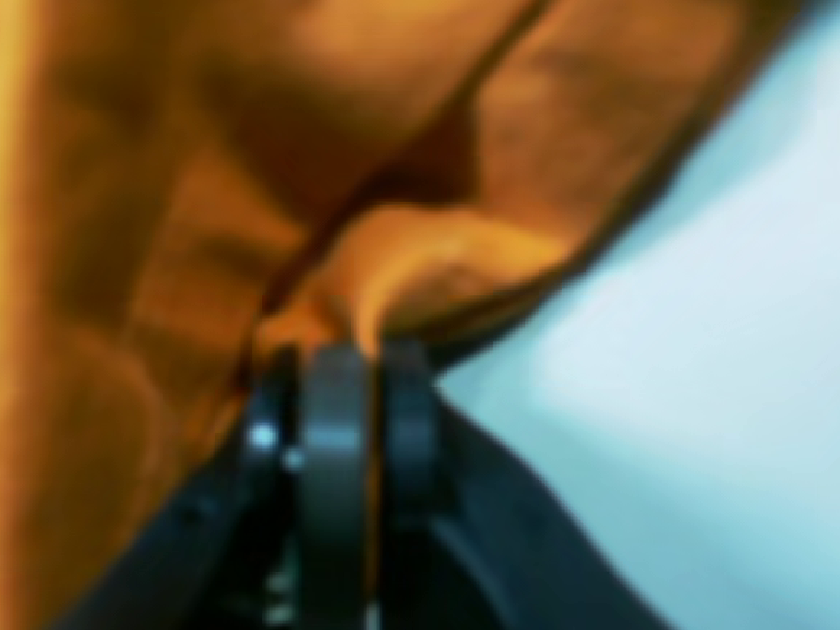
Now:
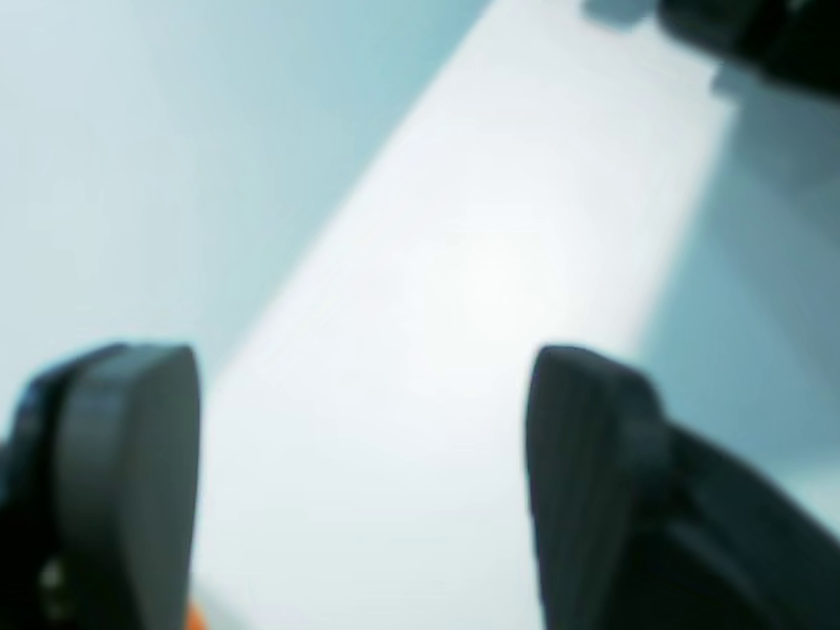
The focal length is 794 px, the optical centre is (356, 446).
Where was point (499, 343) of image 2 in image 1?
out of view
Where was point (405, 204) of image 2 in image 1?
out of view
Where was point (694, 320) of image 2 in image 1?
out of view
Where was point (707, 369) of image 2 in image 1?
out of view
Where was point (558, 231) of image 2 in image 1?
out of view
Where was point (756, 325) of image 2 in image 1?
out of view
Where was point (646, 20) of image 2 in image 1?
out of view
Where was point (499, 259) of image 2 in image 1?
out of view
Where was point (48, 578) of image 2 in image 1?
on the gripper
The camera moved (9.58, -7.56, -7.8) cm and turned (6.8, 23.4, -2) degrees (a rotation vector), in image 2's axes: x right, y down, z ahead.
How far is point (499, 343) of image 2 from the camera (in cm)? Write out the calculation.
Match in image 1: out of view, so can't triangulate
Depth ≈ 23.1 cm
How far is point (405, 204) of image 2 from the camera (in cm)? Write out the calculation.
Match in image 1: out of view, so can't triangulate
Depth ≈ 24.0 cm
